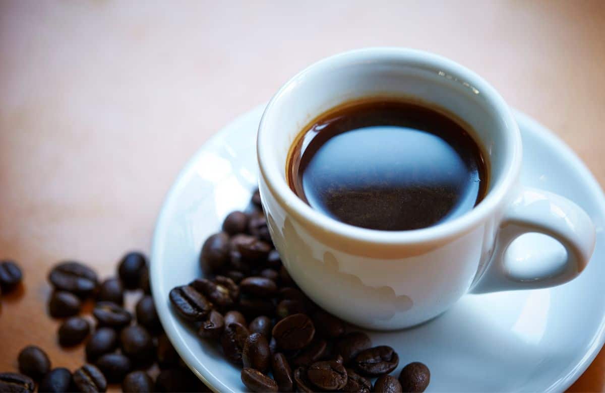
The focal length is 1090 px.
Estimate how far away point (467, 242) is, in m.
0.265
